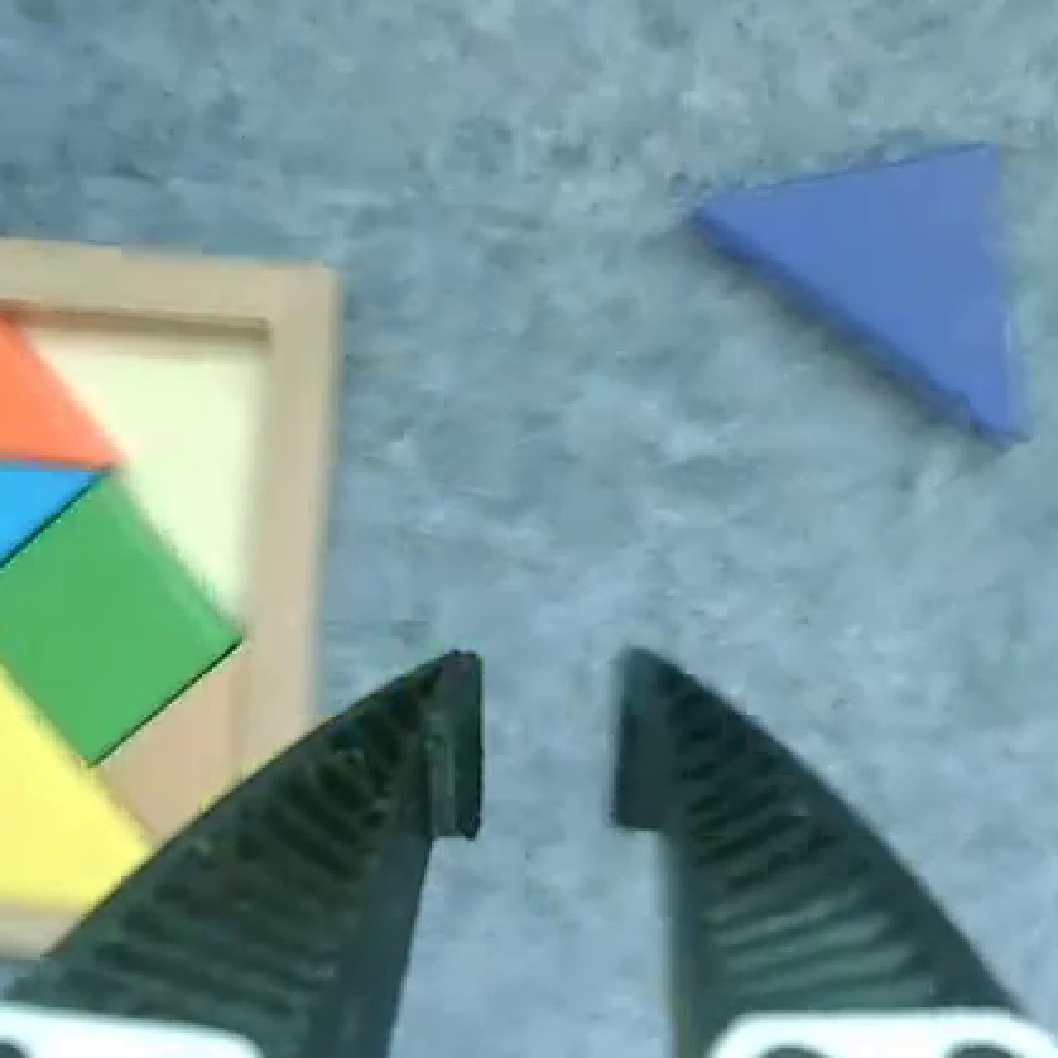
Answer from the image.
camera to the green square seen at 97,617 distance pls
Answer in m. Round it. -> 0.19 metres
Planning a pinch grasp on the green square seen at 97,617: how wide is it (m)? Round it. -> 0.03 metres
